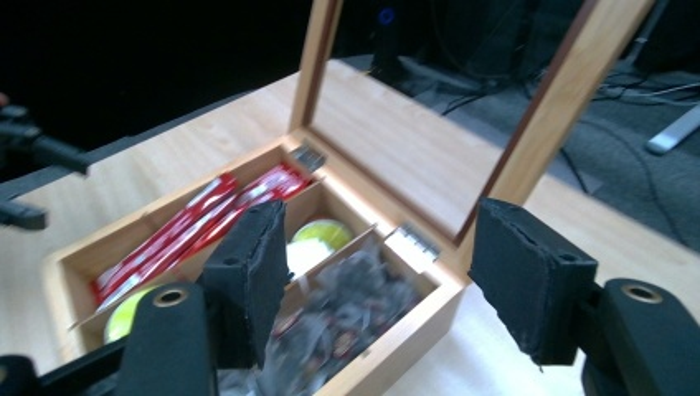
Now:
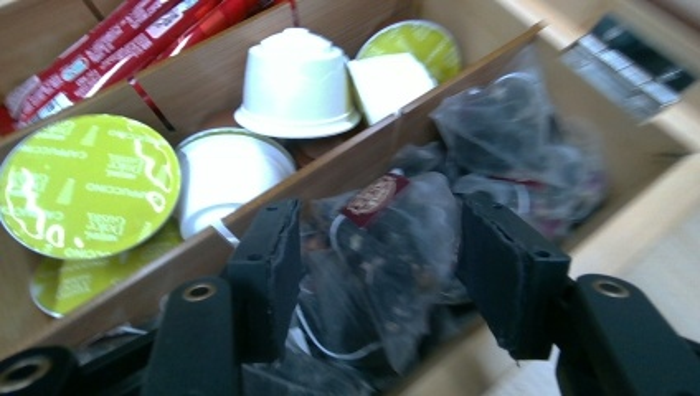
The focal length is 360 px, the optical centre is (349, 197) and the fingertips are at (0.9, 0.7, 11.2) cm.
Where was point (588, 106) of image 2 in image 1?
[401, 264]
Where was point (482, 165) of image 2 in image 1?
[349, 299]
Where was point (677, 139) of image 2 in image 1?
[432, 280]
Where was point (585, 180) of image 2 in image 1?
[406, 302]
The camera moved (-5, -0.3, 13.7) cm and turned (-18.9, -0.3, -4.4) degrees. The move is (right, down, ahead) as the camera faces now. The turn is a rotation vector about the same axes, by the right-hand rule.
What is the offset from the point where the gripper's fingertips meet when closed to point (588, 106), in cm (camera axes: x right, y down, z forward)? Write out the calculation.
Match in image 1: (401, 264)
Lens distortion: small
Corrected for the turn = (401, 264) rotated by (18.9, 0.3, 4.4) degrees = (402, 148)
Disparity in x = 402 - 588 = -186 px
Pixels from centre = 402 - 349 = 53 px
Depth = (focal length * move right - pixels from centre * move ahead) / disparity = (360 * (-5) - 53 * 13.7) / (-186) = (-1800 - 726.1) / (-186) = -2526.1 / (-186) = 13.6 cm
Right of the camera = (x - centre x) * depth / focal length = (588 - 349) * 13.6 / 360 = 9.0 cm
Down from the camera = (y - centre y) * depth / focal length = (106 - 197) * 13.6 / 360 = -3.4 cm
Offset = (right, down, depth) - fingertips = (9.0, -3.4, 13.6) - (0.9, 0.7, 11.2) = (8.1, -4.1, 2.4) cm
Between the fingers? no
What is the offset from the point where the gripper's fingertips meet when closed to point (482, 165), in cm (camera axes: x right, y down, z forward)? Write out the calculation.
Match in image 1: (349, 299)
Lens distortion: small
Corrected for the turn = (349, 299) rotated by (18.9, 0.3, 4.4) degrees = (348, 178)
Disparity in x = 348 - 482 = -134 px
Pixels from centre = 348 - 349 = -1 px
Depth = (focal length * move right - pixels from centre * move ahead) / disparity = (360 * (-5) - (-1) * 13.7) / (-134) = (-1800 - (-13.7)) / (-134) = -1786.3 / (-134) = 13.3 cm
Right of the camera = (x - centre x) * depth / focal length = (482 - 349) * 13.3 / 360 = 4.9 cm
Down from the camera = (y - centre y) * depth / focal length = (165 - 197) * 13.3 / 360 = -1.2 cm
Offset = (right, down, depth) - fingertips = (4.9, -1.2, 13.3) - (0.9, 0.7, 11.2) = (4.0, -1.9, 2.1) cm
Between the fingers? no
